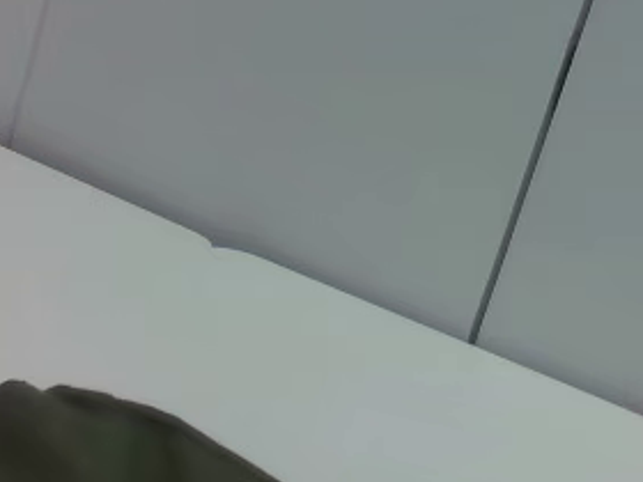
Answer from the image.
point x=233, y=464/point x=95, y=170 closer to camera = point x=233, y=464
point x=595, y=244 range from camera (m) = 0.870
point x=547, y=143 z-depth (m) = 0.878
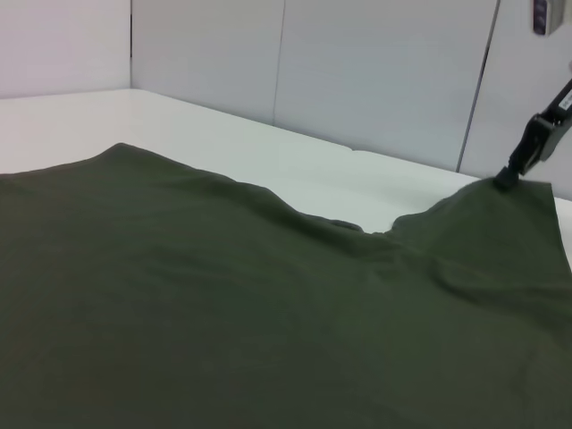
point x=245, y=282/point x=265, y=189 closer to camera = point x=245, y=282
point x=328, y=190 range from camera (m) = 0.747
point x=560, y=402 z-depth (m) = 0.368
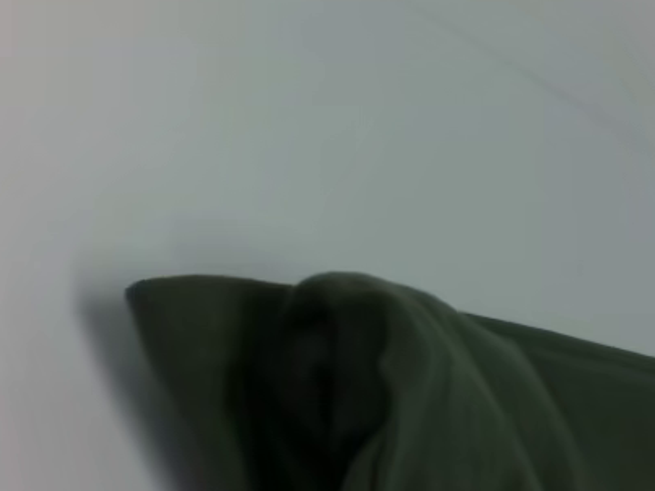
point x=208, y=51/point x=551, y=82 closer to camera = point x=208, y=51
point x=181, y=161 range from camera (m) = 0.250
point x=200, y=142 z-depth (m) = 0.257
